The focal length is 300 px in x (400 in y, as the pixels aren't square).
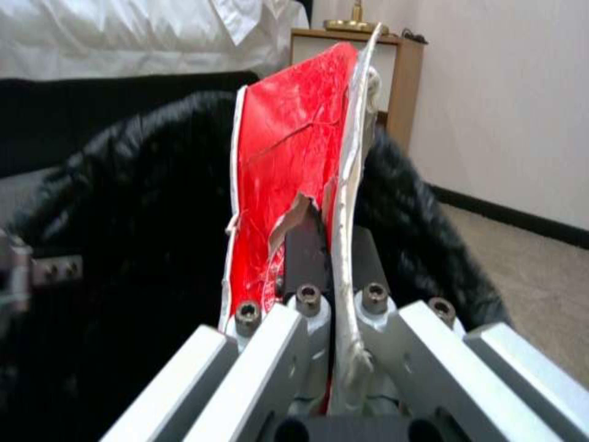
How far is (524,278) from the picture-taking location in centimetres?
83.3

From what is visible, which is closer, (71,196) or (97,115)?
(71,196)

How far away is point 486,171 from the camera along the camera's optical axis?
43.63 inches

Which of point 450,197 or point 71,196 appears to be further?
point 450,197

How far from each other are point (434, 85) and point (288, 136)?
1.19m

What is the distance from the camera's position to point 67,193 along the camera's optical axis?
172mm

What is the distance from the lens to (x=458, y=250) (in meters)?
0.15

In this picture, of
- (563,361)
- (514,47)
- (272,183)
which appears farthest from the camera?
(514,47)

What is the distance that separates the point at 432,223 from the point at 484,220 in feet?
3.74

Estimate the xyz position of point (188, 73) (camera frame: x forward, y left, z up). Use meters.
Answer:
(0.790, 0.281, 0.296)

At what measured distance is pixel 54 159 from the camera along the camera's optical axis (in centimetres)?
61.4

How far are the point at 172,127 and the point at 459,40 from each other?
1196 millimetres

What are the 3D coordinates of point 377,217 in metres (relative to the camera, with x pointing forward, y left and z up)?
(0.183, -0.051, 0.002)

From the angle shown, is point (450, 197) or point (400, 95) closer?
point (400, 95)

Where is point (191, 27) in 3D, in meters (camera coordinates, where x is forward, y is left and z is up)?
(0.755, 0.261, 0.371)

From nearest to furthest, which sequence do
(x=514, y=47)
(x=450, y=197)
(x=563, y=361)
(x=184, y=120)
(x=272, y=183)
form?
(x=272, y=183), (x=184, y=120), (x=563, y=361), (x=514, y=47), (x=450, y=197)

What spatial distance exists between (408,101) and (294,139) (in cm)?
107.5

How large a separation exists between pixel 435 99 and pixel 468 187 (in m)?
0.29

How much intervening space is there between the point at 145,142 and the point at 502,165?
4.047ft

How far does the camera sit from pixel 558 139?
0.98m

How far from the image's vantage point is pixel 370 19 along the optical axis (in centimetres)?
123.2

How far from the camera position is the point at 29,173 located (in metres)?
0.58

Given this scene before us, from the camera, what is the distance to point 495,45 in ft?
3.35
